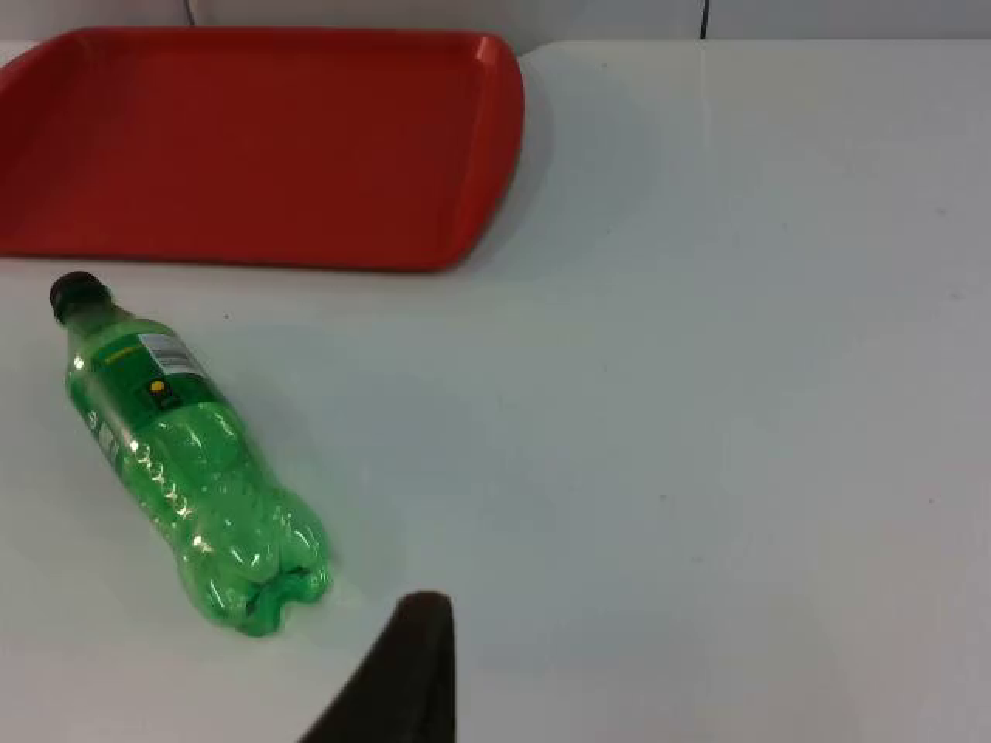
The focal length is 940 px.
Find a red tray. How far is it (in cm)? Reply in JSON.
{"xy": [329, 147], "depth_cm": 65.4}
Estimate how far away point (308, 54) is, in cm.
72.7
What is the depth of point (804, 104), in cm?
66.4
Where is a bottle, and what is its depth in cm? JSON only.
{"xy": [250, 545], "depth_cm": 40.2}
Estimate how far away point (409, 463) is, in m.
0.48
